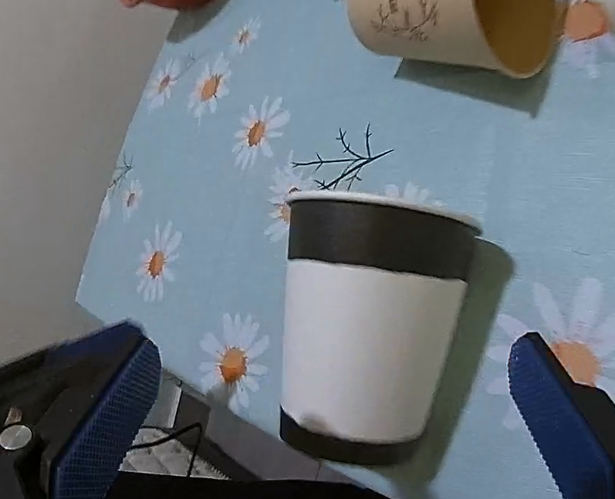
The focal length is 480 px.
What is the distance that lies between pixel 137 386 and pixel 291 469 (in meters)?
0.75

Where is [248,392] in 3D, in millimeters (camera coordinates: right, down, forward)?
(-34, 82, 260)

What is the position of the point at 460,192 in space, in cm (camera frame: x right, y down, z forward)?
(6.8, -2.5, 20.3)

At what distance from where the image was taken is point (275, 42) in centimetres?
34.1

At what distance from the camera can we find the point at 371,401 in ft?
0.50

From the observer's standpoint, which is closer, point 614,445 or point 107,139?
point 614,445

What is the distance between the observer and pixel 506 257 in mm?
181

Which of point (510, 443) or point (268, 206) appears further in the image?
point (268, 206)

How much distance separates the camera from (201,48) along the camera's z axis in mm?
433

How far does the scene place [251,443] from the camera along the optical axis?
2.749 ft

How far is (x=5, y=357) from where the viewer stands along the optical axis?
661 millimetres

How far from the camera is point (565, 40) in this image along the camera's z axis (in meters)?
0.18

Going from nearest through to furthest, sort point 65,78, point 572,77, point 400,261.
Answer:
point 400,261, point 572,77, point 65,78

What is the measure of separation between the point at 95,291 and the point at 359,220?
0.38 meters

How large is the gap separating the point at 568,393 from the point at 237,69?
0.35m

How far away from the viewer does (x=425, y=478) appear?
0.18 metres

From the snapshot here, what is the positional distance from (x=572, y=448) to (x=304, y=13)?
0.34 metres

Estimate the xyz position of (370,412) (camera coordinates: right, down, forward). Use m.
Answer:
(0.021, 0.055, 0.151)

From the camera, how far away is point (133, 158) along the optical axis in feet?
1.52

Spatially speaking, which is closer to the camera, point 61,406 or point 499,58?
point 61,406

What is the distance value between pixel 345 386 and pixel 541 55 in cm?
16.4

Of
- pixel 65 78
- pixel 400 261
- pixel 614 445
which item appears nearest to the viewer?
pixel 614 445

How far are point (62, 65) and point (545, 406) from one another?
2.642 ft
